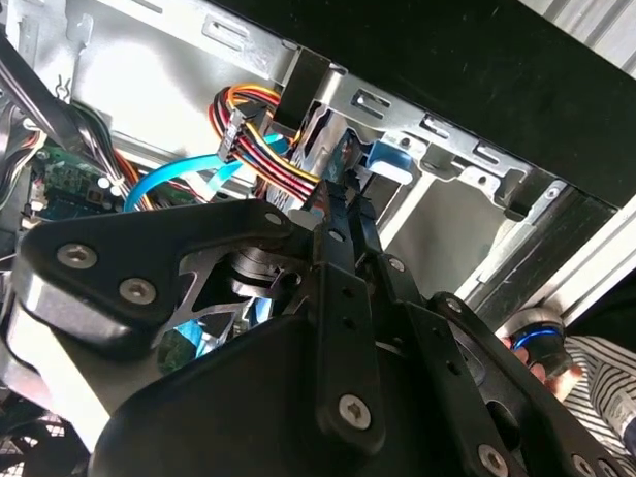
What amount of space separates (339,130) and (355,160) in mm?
15

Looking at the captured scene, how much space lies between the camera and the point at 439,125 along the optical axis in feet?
0.43

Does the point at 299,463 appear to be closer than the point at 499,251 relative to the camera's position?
Yes

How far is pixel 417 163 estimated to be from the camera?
154 millimetres

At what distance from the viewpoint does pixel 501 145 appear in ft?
0.43

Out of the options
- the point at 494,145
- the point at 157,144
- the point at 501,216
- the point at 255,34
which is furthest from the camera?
the point at 157,144

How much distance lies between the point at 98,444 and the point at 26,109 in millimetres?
160

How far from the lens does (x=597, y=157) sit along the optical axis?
13.8 cm

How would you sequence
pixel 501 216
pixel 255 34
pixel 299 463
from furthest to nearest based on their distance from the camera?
pixel 501 216 → pixel 255 34 → pixel 299 463

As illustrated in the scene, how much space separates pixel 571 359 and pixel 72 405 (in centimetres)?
47.7

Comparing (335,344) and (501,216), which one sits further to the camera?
(501,216)

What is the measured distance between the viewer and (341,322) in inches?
3.21

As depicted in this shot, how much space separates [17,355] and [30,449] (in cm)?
34.3

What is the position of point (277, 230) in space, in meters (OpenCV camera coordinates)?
(-0.011, -0.002, 0.112)

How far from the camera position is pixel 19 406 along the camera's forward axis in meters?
0.34

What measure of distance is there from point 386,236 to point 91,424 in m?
0.13

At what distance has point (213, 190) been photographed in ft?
0.83

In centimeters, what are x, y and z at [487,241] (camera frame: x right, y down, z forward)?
(8.3, 0.1, 20.1)

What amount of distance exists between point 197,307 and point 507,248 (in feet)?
0.42

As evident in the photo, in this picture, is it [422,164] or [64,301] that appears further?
[422,164]

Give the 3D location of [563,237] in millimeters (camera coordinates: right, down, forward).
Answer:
(95, 0, 159)

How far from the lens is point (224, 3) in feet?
0.34

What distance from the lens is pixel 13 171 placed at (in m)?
0.28
